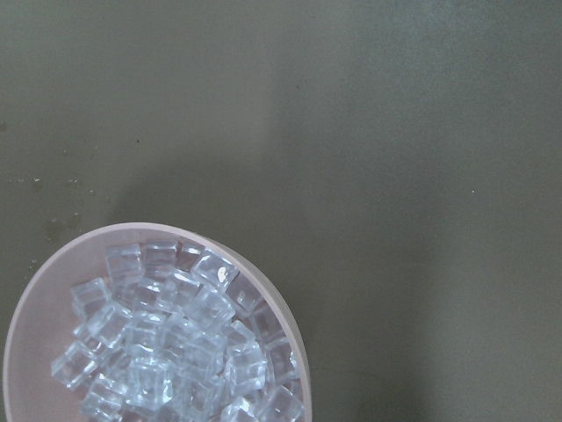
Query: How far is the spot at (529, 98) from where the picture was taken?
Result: 268 millimetres.
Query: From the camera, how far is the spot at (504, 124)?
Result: 272 millimetres.
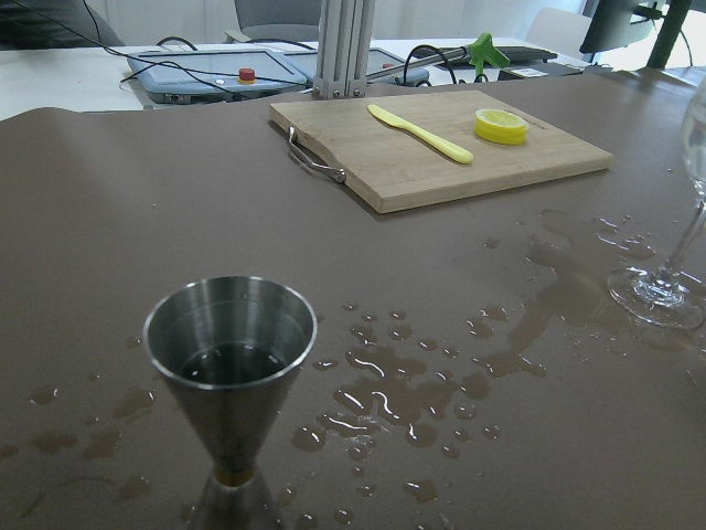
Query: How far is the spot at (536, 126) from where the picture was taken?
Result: 638 millimetres.
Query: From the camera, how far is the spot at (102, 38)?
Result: 1151 millimetres.
